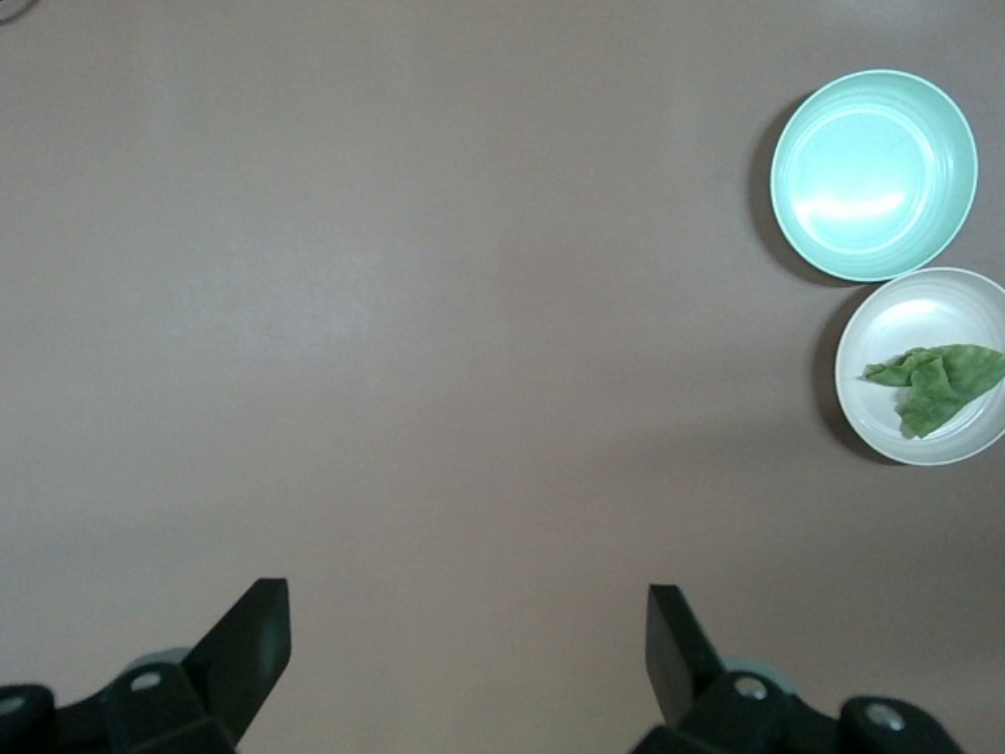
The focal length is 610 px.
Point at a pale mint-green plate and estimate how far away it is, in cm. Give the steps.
Location: (873, 168)
Edges: (874, 71), (874, 280)
Span in pixels = 280 - 71 = 209 px
Physical span ~ 19.9 cm
Distance = focal length * physical span / span in pixels = 610 * 19.9 / 209 = 58.1 cm
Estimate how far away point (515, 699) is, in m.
0.665
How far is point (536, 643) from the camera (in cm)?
65.9
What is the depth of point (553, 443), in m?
0.637
